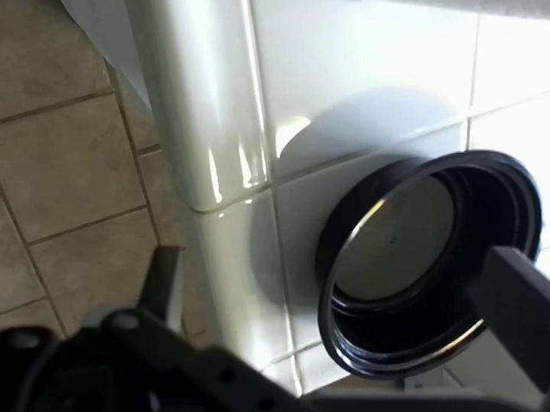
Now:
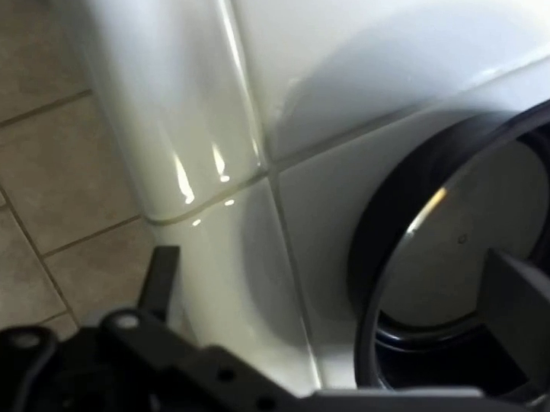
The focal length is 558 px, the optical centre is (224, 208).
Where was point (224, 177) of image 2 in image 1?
[248, 184]
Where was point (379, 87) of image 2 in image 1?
[345, 136]
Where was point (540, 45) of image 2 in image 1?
[448, 117]
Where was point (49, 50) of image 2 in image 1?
[54, 57]
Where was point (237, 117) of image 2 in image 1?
[256, 150]
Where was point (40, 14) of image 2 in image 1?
[49, 24]
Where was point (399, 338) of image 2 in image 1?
[346, 305]
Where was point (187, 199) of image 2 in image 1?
[217, 199]
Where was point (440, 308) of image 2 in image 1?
[376, 287]
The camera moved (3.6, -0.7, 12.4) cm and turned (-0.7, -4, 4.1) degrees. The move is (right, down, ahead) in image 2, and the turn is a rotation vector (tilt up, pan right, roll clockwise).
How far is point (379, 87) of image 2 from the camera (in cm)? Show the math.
Same point in image 1: (345, 136)
Lens distortion: small
Corrected for the turn = (345, 136) rotated by (0.7, 4, -4.1) degrees = (381, 118)
Parallax in y = 118 − 87 = 31 px
Pixels from centre = 118 − 208 = -90 px
Depth = (focal length × move down − pixels from centre × move ahead) ÷ parallax = (558 × (-0.7) − (-90) × 12.4) ÷ 31 = (-390.6 − (-1116)) ÷ 31 = 725.4 ÷ 31 = 23.4 cm
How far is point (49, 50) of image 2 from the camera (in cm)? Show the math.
Same point in image 1: (54, 57)
Lens distortion: small
Corrected for the turn = (54, 57) rotated by (0.7, 4, -4.1) degrees = (85, 64)
Parallax in x = 85 − 49 = 36 px
Pixels from centre = 85 − 224 = -139 px
Depth = (focal length × move right − pixels from centre × move ahead) ÷ parallax = (558 × 3.6 − (-139) × 12.4) ÷ 36 = (2008.8 − (-1723.6)) ÷ 36 = 3732.4 ÷ 36 = 103.7 cm
